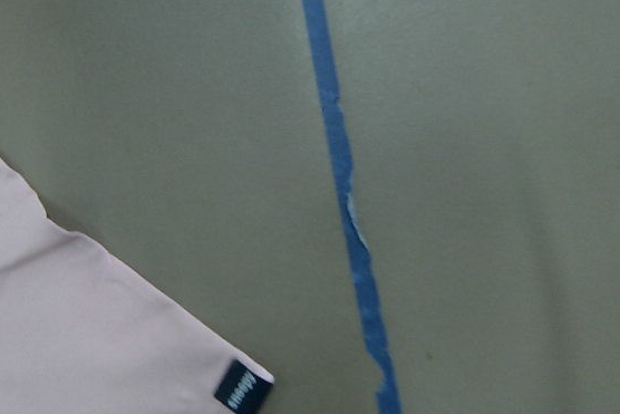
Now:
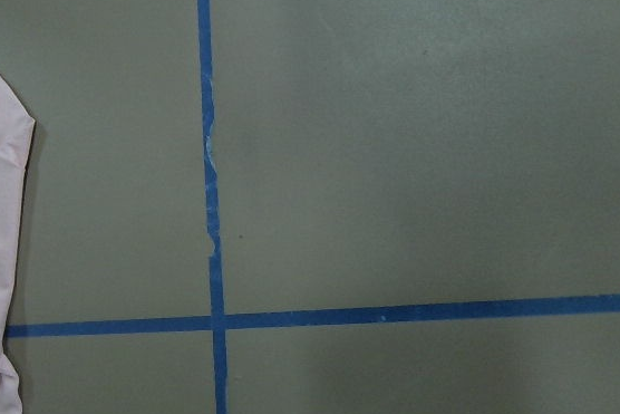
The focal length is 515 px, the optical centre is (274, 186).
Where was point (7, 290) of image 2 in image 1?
out of view
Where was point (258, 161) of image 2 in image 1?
[440, 229]
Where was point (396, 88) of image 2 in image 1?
out of view
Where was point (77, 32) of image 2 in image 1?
[77, 30]
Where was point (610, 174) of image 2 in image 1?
out of view
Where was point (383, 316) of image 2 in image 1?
out of view
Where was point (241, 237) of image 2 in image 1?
[430, 354]
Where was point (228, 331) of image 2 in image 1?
out of view
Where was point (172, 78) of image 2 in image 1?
[267, 101]
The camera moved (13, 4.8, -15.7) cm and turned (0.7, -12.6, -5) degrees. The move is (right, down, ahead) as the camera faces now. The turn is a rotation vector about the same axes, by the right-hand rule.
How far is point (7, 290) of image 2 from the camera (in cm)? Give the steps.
Match in image 1: out of view, so can't triangulate
Estimated depth ~ 40.7 cm
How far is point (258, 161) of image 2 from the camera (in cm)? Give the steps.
Match in image 1: (440, 229)
Lens distortion: small
Without the rotation = (440, 229) rotated by (-0.7, 12.6, 5) degrees = (572, 261)
Disparity in x = 572 - 258 = 314 px
Pixels from centre = 572 - 274 = 298 px
Depth = (focal length * move right - pixels from centre * move ahead) / disparity = (515 * 13 - 298 * (-15.7)) / 314 = (6695 - (-4678.6)) / 314 = 11373.6 / 314 = 36.2 cm
